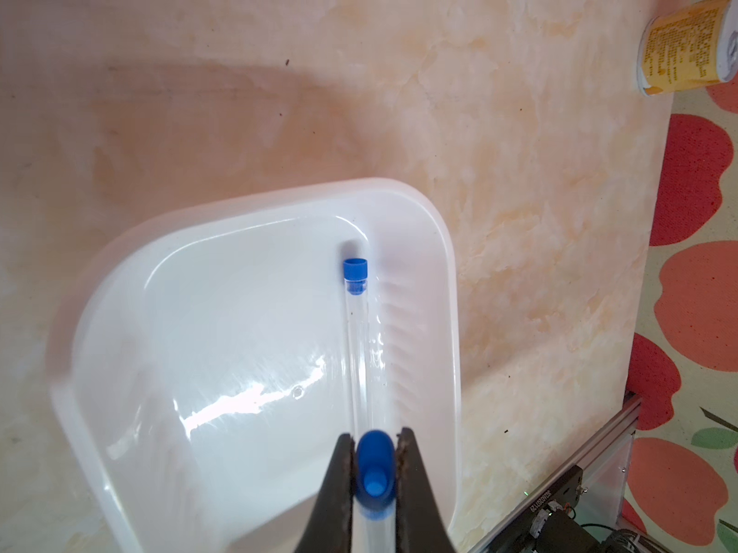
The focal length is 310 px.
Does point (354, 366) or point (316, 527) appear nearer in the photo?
point (316, 527)

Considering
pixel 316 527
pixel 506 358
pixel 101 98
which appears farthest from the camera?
pixel 506 358

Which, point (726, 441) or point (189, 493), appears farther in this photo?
point (726, 441)

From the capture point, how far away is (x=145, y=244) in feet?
0.306

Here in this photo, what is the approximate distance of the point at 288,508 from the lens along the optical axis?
8.70 inches

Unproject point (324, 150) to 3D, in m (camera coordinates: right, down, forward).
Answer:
(-0.027, -0.070, 0.182)

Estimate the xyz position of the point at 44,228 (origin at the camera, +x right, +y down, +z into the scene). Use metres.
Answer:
(-0.137, -0.019, 0.128)

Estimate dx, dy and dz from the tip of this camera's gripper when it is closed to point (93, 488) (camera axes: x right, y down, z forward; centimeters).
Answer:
(-8.9, 1.6, 0.5)

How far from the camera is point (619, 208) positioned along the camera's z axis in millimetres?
386

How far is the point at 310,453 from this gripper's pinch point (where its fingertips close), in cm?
14.7

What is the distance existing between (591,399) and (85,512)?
0.566 meters

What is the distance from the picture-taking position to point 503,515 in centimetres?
39.8

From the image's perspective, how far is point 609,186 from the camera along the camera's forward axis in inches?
14.22

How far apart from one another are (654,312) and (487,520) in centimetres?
43.9

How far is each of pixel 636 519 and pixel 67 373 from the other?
3.111 feet

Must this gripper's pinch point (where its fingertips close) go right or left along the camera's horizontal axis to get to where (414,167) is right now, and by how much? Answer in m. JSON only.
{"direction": "right", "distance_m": 0.033}

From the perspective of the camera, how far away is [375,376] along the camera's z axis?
0.236 metres

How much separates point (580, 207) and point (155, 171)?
38.5cm

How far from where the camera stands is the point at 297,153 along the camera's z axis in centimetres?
17.4

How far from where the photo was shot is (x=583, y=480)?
504 mm

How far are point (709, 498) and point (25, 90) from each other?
0.918m

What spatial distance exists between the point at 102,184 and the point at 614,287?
53.9 centimetres

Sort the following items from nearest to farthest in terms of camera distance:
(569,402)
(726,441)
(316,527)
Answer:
(316,527) → (569,402) → (726,441)

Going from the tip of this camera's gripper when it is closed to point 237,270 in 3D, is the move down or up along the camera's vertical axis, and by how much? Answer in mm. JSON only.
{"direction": "up", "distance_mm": 52}

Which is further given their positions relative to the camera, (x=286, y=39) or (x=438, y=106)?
(x=438, y=106)

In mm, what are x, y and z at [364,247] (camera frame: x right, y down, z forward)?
(-3, -18, 202)

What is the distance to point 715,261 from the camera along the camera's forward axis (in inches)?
18.09
